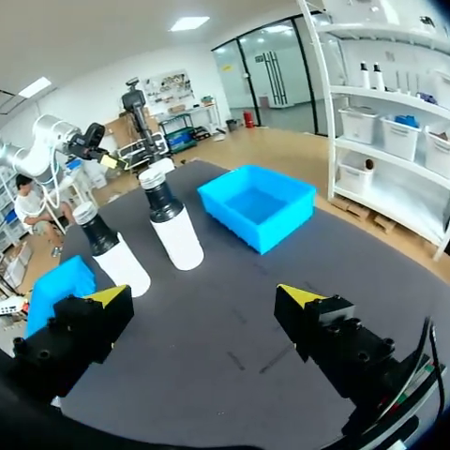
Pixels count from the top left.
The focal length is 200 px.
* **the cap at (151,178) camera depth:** 11 inches
